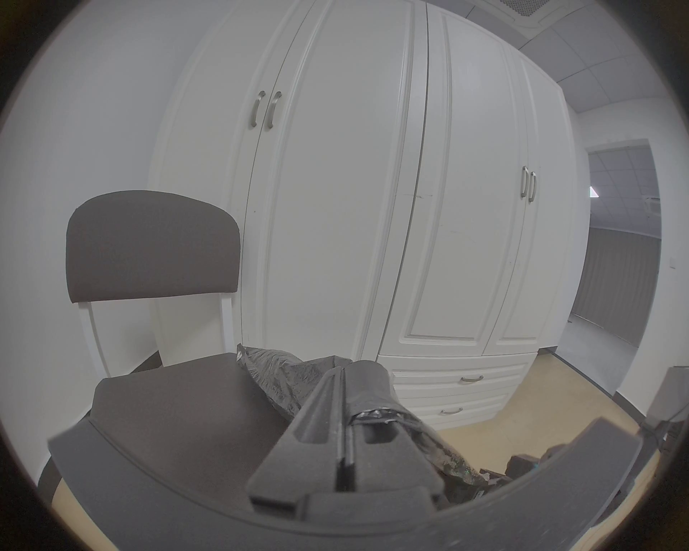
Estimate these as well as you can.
1. Looking at this photo, what's the depth of the spot at pixel 300,205?
16.2in
2. Which one is more distant from the lens: the spot at pixel 253,216 or the spot at pixel 425,311?
The spot at pixel 425,311
3. Find the real distance, not the image one, between the spot at pixel 203,368 and the spot at pixel 360,245.
18.5in
4. 10in — is the spot at pixel 382,339 closer than that to the camera? Return a boolean.
False
5. How far off is the spot at pixel 211,146 from whoever took this picture?
14.2in
6. Tell me how far into the scene the spot at pixel 203,368 sits, measured from the camera.
13.2in
7. how far away is the spot at pixel 211,146 from the spot at pixel 425,311
28.8in
8. How far is the spot at pixel 360,245 from me, looking through this camera?
17.2in
